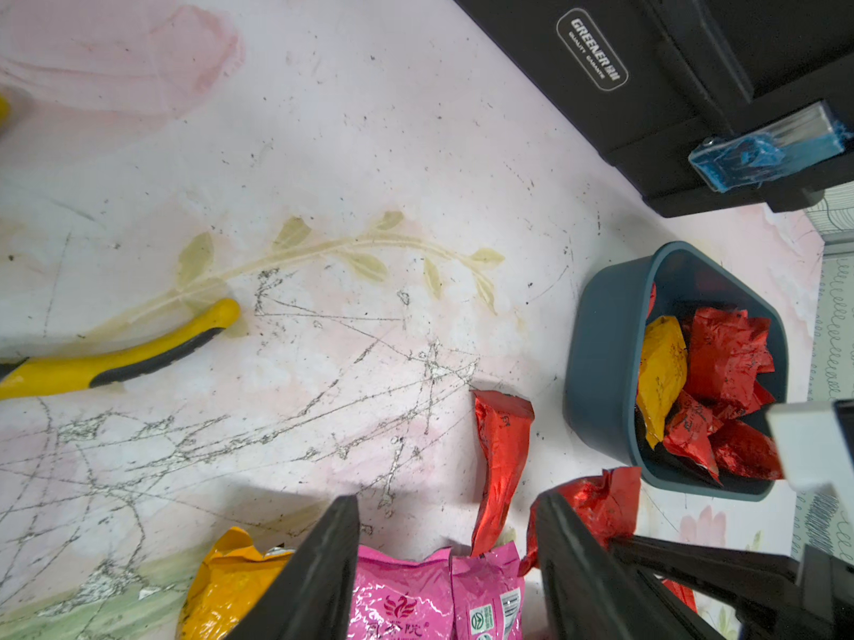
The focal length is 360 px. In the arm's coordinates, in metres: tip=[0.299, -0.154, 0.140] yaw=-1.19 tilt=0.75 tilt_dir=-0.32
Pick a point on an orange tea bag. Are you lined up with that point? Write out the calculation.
Orange tea bag: pixel (661, 371)
Spot straight below the gripper: (335, 426)
Offset right in the image ≈ 0.257 m
Offset up in the image ≈ 0.020 m
Image right, in the arm's axes = (cos(yaw), sin(yaw)) = (cos(-1.19), sin(-1.19)) = (0.372, -0.928)
Image up, in the arm's axes = (-sin(yaw), cos(yaw)) = (0.928, 0.372)
Move = offset right * image right + offset up * image up = 0.257 * (0.372, -0.928) + 0.020 * (0.928, 0.372) = (0.114, -0.231) m
Goal = tip + move = (0.299, -0.154) + (0.114, -0.231) = (0.413, -0.385) m
Distance to move = sqrt(0.114^2 + (-0.231)^2) = 0.258 m
Lined up (within 0.02 m)? 0.258 >= 0.02, so no
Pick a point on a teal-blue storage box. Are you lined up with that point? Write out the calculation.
Teal-blue storage box: pixel (602, 354)
Spot straight below the gripper: (335, 426)
Offset right in the image ≈ 0.175 m
Offset up in the image ≈ 0.034 m
Image right, in the arm's axes = (cos(yaw), sin(yaw)) = (cos(-1.19), sin(-1.19)) = (0.372, -0.928)
Image up, in the arm's axes = (-sin(yaw), cos(yaw)) = (0.928, 0.372)
Move = offset right * image right + offset up * image up = 0.175 * (0.372, -0.928) + 0.034 * (0.928, 0.372) = (0.097, -0.150) m
Goal = tip + move = (0.299, -0.154) + (0.097, -0.150) = (0.396, -0.304) m
Distance to move = sqrt(0.097^2 + (-0.150)^2) = 0.179 m
Lined up (within 0.02 m)? 0.179 >= 0.02, so no
